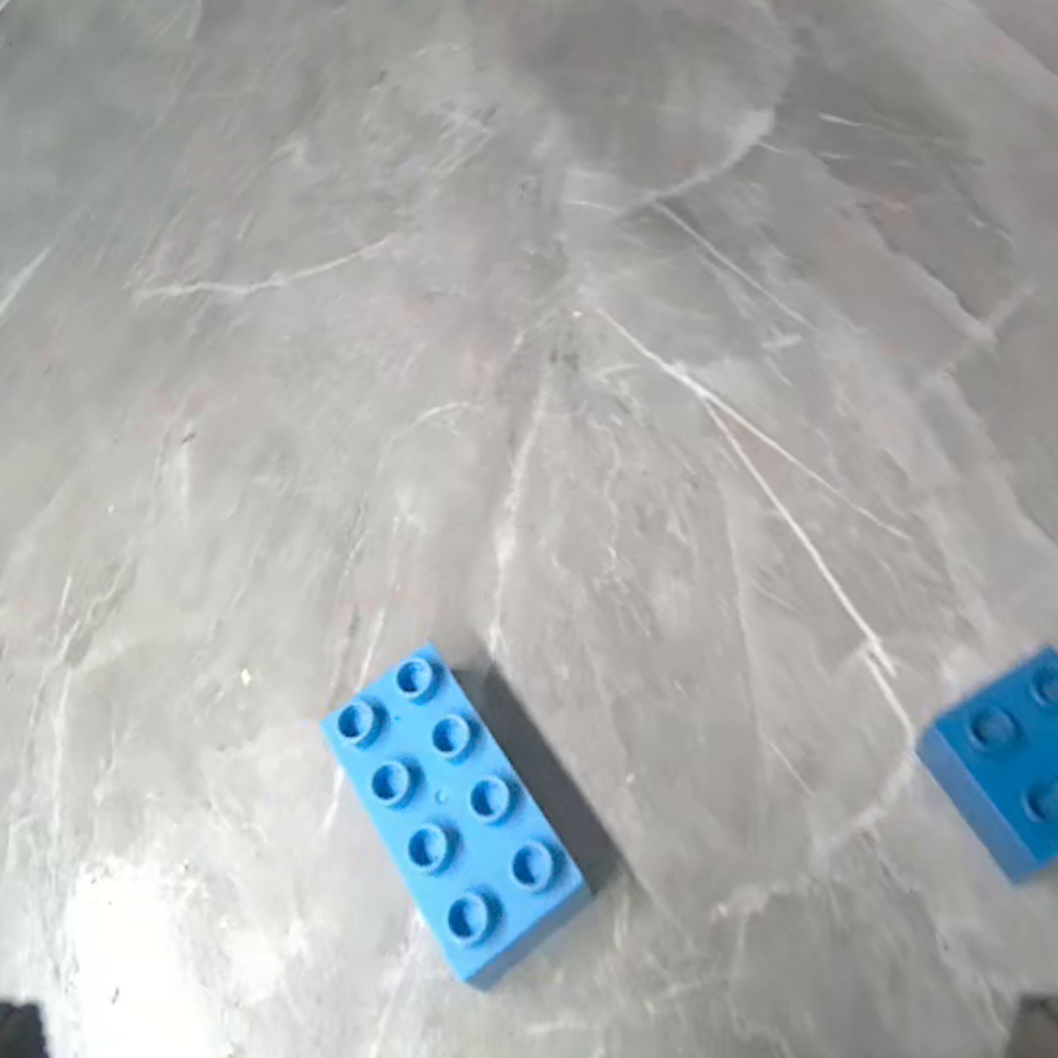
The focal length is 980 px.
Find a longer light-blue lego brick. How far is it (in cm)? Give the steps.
Pixel: (473, 844)
Endpoints: (368, 687), (533, 947)
Span in pixels = √((533 − 368)² + (947 − 687)²) = 308 px
Actual span ≈ 6.4 cm
Depth = focal length × actual span / span in pixels = 980 × 6.4 / 308 = 20.4 cm
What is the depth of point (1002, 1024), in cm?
19.4
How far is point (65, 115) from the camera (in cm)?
40.0
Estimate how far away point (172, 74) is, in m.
0.400
